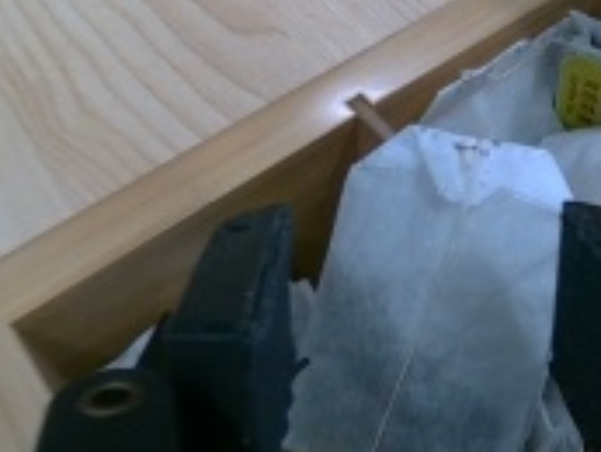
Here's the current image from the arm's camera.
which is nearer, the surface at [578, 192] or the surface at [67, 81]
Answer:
surface at [578, 192]
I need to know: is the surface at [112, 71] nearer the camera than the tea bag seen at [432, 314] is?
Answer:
no
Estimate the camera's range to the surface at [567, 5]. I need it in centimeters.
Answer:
15.0
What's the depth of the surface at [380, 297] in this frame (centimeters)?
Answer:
11.8
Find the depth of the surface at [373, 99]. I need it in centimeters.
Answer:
13.5
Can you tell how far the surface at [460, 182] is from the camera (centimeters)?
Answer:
10.5
